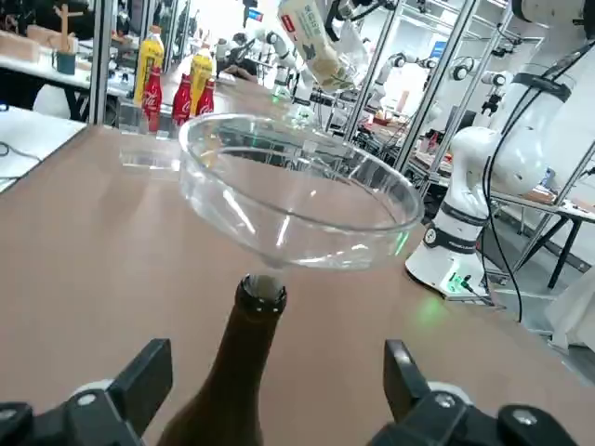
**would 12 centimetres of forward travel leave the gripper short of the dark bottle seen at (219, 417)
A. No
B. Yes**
A

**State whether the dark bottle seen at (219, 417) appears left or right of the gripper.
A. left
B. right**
A

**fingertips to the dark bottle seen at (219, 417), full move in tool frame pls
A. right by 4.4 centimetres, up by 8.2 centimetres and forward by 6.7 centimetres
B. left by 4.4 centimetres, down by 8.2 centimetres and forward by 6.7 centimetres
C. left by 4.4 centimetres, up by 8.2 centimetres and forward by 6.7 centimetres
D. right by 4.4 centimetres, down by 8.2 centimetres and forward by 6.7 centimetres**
B

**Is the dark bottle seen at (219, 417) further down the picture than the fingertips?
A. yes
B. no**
A

